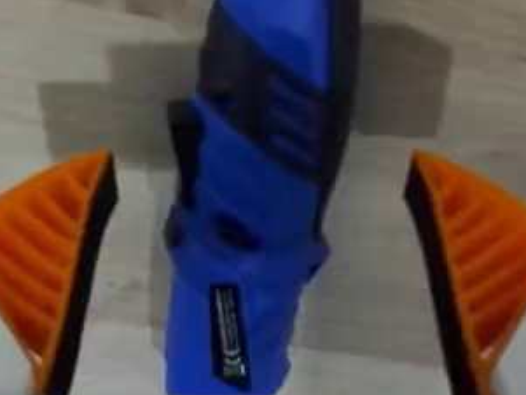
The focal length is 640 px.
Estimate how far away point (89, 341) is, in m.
0.288
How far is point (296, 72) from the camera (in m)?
0.181
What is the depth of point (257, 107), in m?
0.187
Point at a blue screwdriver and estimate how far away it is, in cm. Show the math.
Location: (264, 117)
Endpoints: (171, 134), (341, 157)
Size in pixels = √((341 - 171)² + (157 - 134)²) = 172 px
Real size ≈ 5.4 cm
Depth = focal length × real size / size in pixels = 640 × 5.4 / 172 = 20.1 cm
